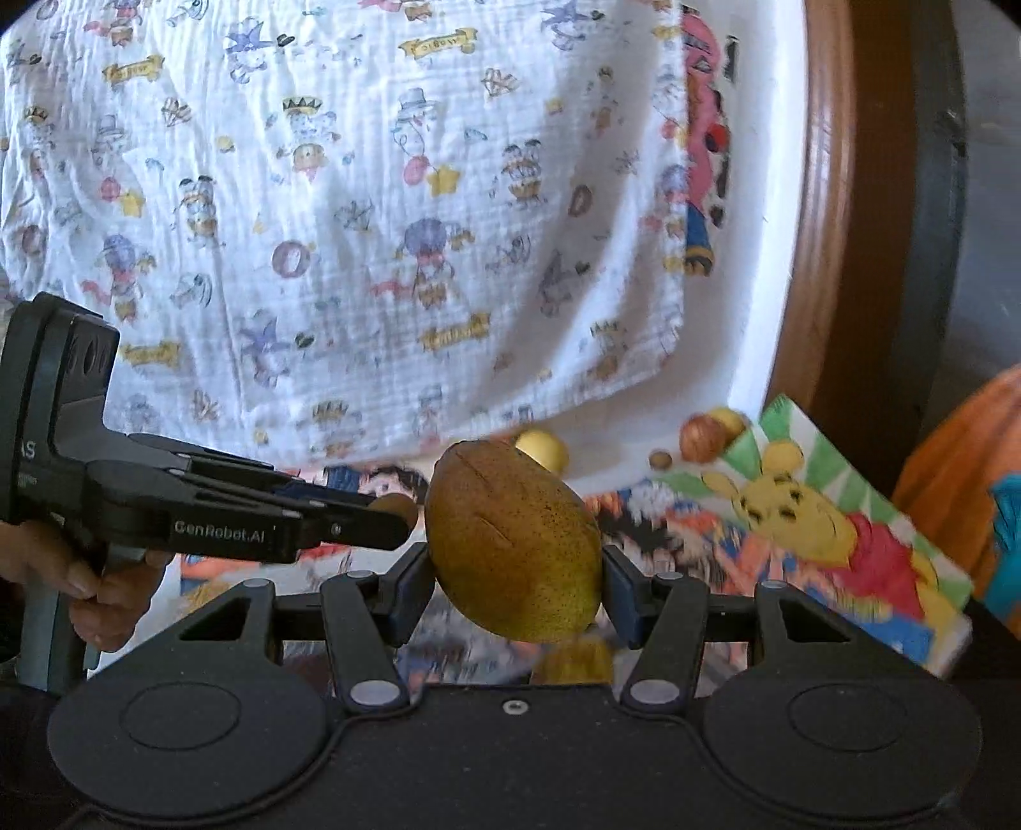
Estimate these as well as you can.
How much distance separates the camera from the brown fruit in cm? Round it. About 12cm
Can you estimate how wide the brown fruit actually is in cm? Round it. About 5cm
